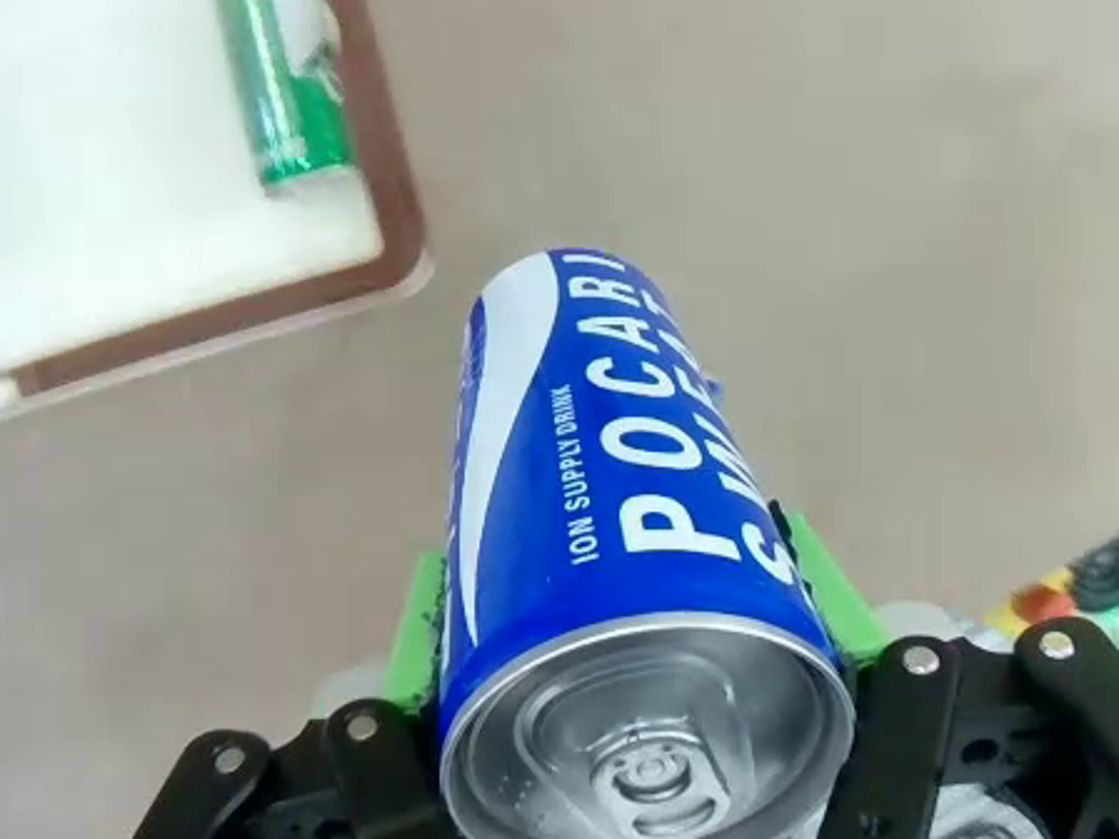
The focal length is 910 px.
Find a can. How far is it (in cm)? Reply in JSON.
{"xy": [645, 710], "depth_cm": 10.4}
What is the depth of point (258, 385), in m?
0.465
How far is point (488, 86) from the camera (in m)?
0.475
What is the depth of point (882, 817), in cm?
7.9
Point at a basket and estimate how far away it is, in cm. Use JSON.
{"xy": [18, 210], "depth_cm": 42.7}
